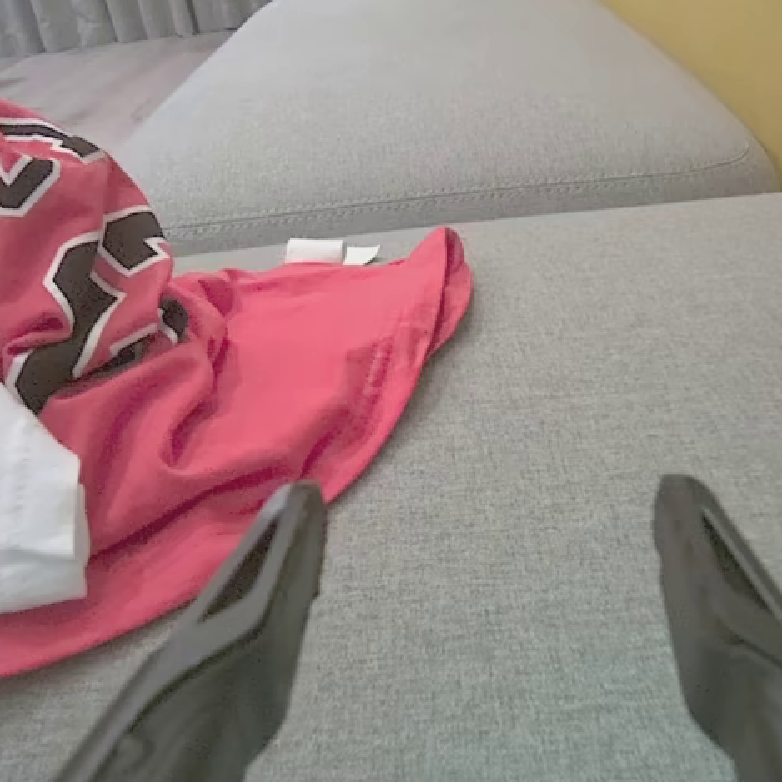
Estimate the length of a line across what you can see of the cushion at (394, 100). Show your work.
Real span ≈ 49.1 cm
Opposite edges: (141, 128), (683, 70)
Apparent span = √((683 - 141)² + (128 - 70)²) = 545 px
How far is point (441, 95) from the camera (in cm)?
66.6
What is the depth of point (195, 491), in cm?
21.2
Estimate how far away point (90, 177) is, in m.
0.240
